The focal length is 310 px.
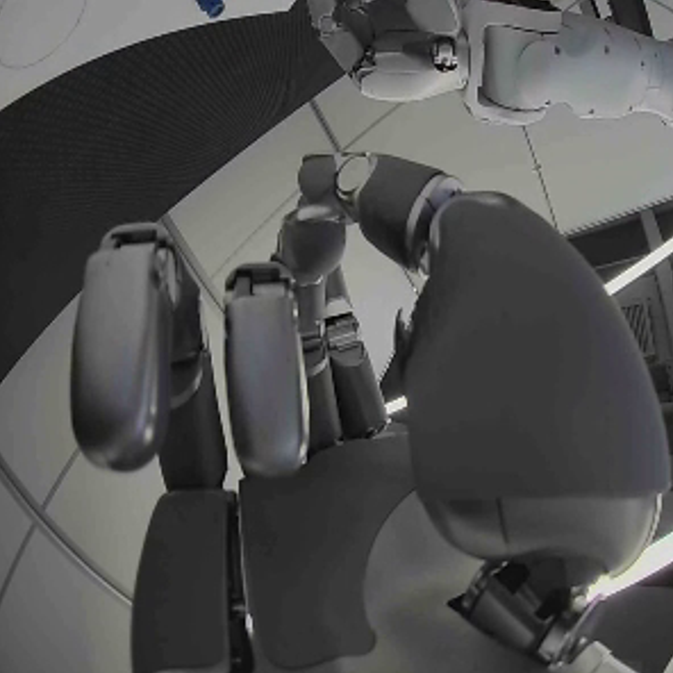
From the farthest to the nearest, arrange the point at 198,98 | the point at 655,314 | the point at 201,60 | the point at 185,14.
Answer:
the point at 655,314, the point at 198,98, the point at 201,60, the point at 185,14

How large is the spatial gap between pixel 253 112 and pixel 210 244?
863 millimetres

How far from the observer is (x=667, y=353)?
5.046 ft

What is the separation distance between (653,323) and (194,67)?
2873mm

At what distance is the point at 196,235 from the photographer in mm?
1355

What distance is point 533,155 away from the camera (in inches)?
43.57

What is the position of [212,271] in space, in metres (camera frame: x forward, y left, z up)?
(1.502, 0.637, 0.241)

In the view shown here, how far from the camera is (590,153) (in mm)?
907

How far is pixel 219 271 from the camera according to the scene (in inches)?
59.48

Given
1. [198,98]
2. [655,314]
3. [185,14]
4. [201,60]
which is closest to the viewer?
[185,14]

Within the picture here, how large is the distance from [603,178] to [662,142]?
31.3 cm

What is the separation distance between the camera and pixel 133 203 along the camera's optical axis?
0.518 m

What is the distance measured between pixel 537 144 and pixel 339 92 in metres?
1.075

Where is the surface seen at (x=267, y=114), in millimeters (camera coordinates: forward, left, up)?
(805, 227, 513)

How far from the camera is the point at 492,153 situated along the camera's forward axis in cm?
123.2

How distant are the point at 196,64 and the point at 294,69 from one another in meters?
0.385

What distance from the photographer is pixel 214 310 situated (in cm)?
135.3

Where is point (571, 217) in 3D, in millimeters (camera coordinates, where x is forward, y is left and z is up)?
(1142, -1143, 430)

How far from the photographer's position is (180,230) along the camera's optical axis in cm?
127.0

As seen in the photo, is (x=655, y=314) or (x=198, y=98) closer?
(x=198, y=98)

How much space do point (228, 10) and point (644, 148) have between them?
4.930 ft

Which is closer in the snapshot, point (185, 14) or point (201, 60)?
point (185, 14)
